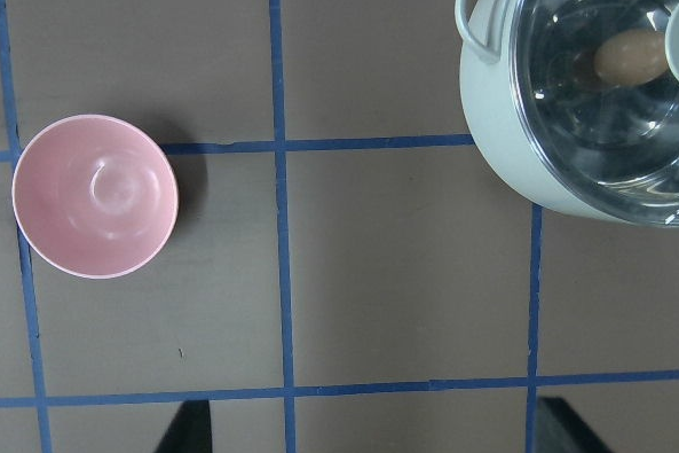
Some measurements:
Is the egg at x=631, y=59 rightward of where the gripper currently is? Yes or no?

yes

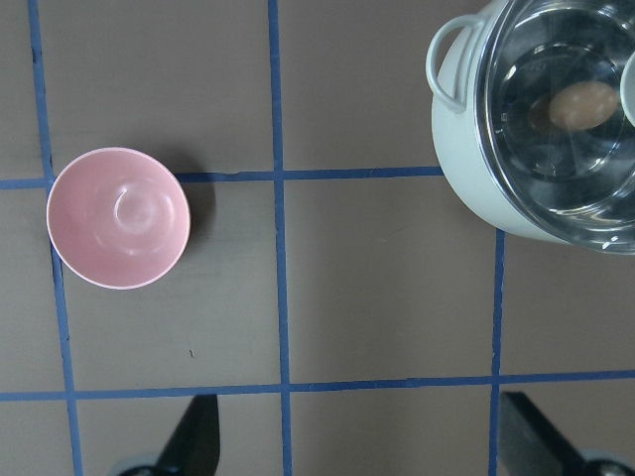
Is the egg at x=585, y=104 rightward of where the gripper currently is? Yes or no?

yes

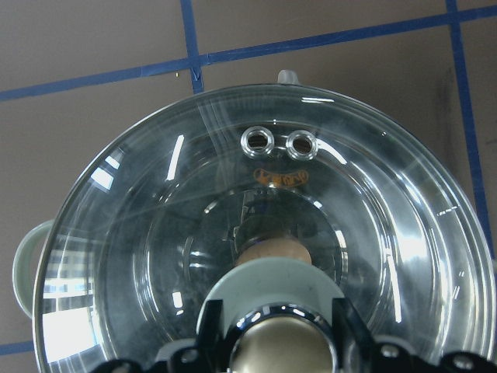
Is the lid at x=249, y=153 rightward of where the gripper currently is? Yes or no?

no

